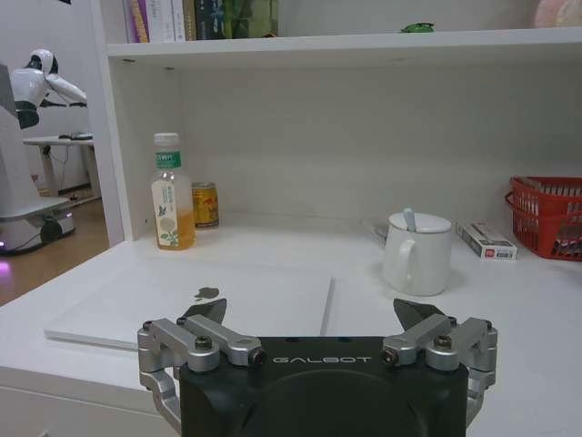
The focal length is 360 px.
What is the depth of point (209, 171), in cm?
85.7
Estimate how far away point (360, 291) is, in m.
0.50
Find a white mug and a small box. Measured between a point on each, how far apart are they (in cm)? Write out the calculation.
White mug: at (416, 255), depth ~ 47.0 cm
Small box: at (487, 243), depth ~ 61.7 cm
Difference across the image ~ 17.4 cm
Depth difference = 61.7 - 47.0 = 14.7 cm
Distance = sqrt(difference across the image**2 + depth difference**2) = sqrt(17.4**2 + 14.7**2) = 22.8 cm
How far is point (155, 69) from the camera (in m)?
0.70
